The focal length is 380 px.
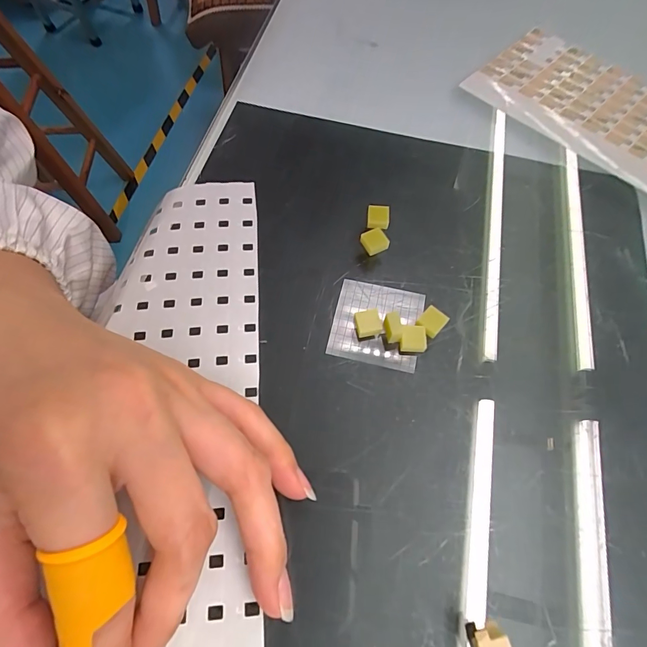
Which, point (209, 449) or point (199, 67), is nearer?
point (209, 449)

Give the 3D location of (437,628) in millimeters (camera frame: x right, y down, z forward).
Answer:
(37, 99, 123)

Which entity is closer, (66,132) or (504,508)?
(504,508)

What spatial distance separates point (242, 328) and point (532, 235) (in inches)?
29.34

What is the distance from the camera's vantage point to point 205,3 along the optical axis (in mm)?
878

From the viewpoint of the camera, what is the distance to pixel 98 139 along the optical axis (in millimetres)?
1077

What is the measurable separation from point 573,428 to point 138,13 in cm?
235.2

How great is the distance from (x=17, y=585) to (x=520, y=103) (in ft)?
1.036

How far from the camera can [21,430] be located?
3.53 inches

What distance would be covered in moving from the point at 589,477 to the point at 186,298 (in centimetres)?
88.7

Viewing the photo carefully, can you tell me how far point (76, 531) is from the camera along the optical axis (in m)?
0.091

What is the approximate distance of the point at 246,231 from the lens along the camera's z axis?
0.188 metres

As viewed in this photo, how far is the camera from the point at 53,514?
0.089 meters

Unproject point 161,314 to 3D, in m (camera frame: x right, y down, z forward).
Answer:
(-0.072, -0.004, 0.168)

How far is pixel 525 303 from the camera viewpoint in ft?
2.794

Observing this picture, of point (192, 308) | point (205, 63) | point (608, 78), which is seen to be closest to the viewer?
point (192, 308)

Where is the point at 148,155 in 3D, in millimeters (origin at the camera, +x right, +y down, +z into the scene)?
(-622, -594, 1350)

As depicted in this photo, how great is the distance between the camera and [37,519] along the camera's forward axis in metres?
0.088

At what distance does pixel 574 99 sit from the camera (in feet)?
0.768

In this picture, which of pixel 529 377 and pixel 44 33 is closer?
pixel 529 377

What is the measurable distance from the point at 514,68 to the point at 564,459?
31.32 inches

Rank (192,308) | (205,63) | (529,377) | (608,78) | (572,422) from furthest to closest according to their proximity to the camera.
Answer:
1. (205,63)
2. (529,377)
3. (572,422)
4. (608,78)
5. (192,308)
